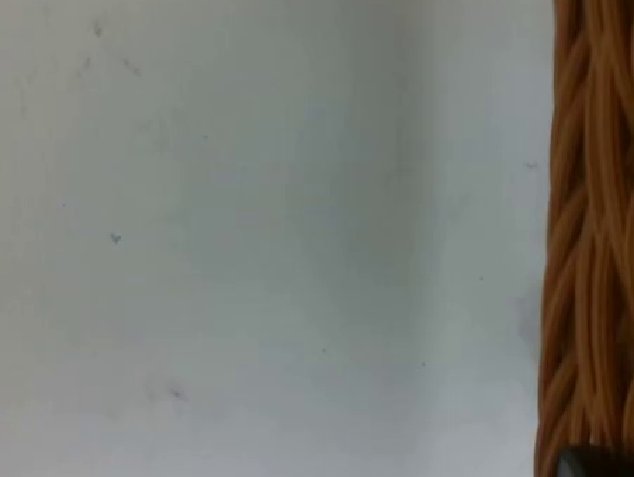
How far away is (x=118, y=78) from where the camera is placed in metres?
0.301

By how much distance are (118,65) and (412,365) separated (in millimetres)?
166

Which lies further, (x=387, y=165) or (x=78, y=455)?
(x=387, y=165)

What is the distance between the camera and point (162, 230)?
1.001ft

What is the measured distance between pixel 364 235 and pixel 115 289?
4.09 inches

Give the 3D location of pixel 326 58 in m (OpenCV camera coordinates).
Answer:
(0.004, -0.071, 0.343)

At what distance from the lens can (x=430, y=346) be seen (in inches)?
14.23

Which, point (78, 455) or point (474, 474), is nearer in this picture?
point (78, 455)

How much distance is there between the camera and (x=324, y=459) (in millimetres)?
334

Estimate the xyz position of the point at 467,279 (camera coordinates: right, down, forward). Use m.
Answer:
(0.065, 0.018, 0.373)

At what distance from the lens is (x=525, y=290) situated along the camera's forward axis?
38.9cm

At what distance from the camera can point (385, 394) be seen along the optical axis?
0.349m

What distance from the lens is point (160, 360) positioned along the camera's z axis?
0.303 meters

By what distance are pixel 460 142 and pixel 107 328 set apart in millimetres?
171

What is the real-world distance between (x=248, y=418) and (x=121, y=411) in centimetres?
4.8

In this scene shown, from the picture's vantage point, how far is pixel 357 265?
0.346 metres

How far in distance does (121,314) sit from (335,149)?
10.7 centimetres

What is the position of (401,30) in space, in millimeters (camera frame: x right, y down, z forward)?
(35, -86, 362)

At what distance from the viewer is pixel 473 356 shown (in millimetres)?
372

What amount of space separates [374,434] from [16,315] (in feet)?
0.485
